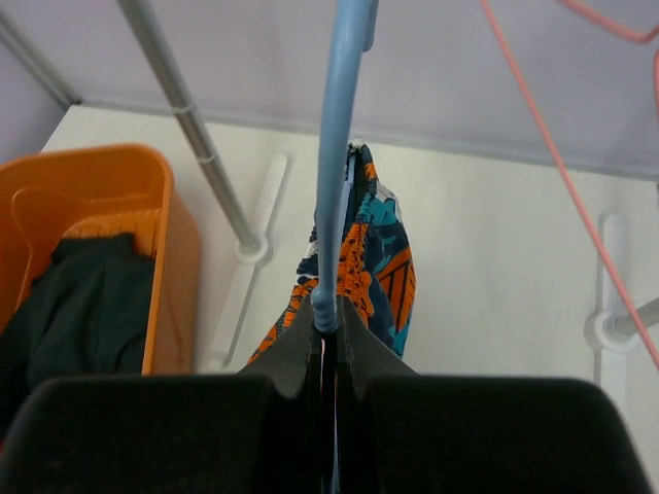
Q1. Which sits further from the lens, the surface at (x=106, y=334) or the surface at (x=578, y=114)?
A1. The surface at (x=578, y=114)

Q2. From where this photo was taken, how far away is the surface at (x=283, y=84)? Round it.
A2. 27 inches

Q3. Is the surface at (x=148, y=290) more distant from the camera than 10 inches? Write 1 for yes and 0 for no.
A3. 1

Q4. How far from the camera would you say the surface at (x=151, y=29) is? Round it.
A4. 11 inches

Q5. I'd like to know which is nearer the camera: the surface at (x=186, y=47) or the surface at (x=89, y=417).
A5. The surface at (x=89, y=417)

